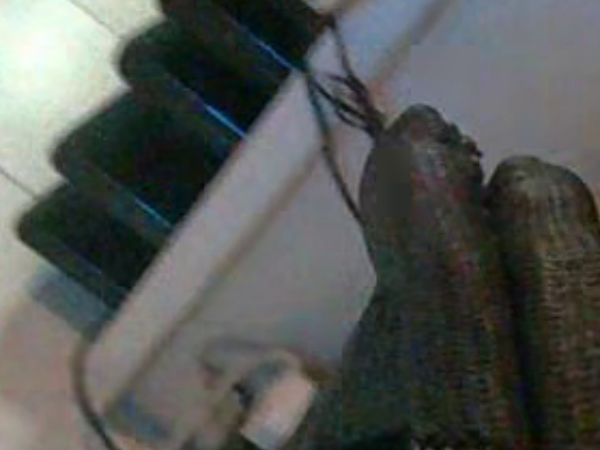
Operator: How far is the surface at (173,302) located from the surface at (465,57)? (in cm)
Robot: 28.0 cm
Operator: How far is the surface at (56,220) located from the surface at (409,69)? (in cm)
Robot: 33.7 cm
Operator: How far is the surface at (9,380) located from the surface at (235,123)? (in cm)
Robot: 27.2 cm
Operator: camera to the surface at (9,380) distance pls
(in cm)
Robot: 69.0 cm
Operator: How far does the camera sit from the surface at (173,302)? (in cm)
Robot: 61.2 cm
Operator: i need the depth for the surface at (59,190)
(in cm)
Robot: 68.8 cm
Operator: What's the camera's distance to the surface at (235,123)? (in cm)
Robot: 58.1 cm
